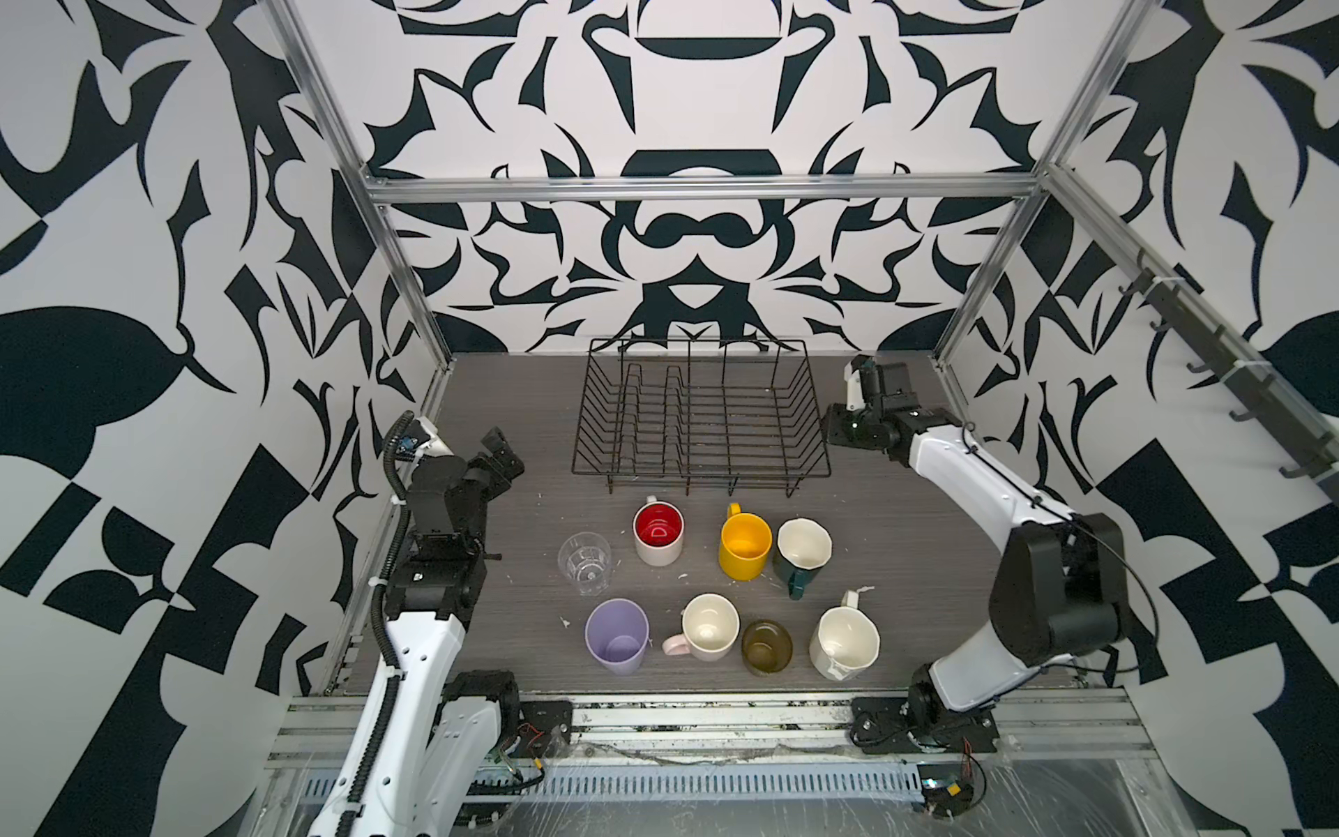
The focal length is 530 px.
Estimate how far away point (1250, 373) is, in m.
0.589
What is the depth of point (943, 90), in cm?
84.5
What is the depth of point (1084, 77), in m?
0.829
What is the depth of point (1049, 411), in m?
0.941
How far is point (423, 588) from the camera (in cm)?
52.4
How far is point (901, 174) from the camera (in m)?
0.955
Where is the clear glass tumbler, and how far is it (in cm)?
(584, 561), 91.0 cm
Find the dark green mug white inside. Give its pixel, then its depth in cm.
(802, 543), 85.9 cm
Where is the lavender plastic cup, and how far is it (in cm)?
(617, 629), 72.9 cm
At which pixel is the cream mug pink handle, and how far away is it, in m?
(710, 623), 0.838 m
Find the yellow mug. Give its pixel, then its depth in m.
(745, 541), 0.914 m
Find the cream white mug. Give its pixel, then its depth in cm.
(846, 639), 83.2 cm
